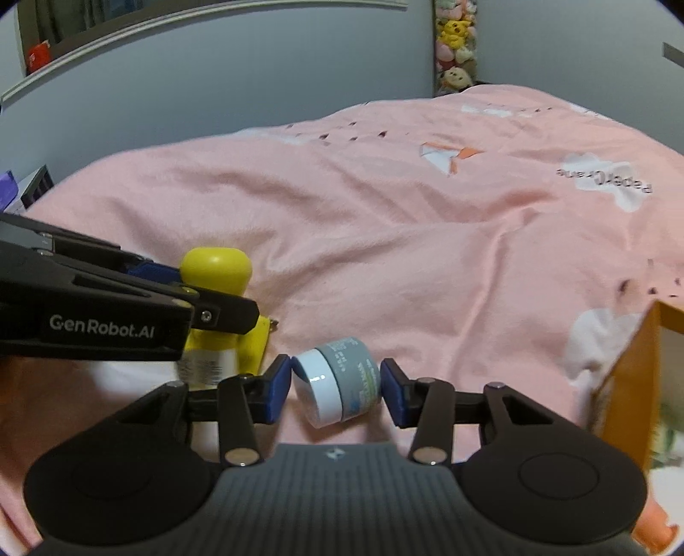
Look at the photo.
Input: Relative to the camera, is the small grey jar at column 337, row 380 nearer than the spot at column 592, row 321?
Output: Yes
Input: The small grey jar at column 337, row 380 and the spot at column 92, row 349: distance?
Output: Approx. 9.1 centimetres
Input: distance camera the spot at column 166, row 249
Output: Approx. 18.2 centimetres
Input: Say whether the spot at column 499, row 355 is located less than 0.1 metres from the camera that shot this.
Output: No
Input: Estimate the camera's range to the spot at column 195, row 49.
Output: Approx. 82.2 centimetres
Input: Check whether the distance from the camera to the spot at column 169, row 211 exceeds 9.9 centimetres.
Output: Yes
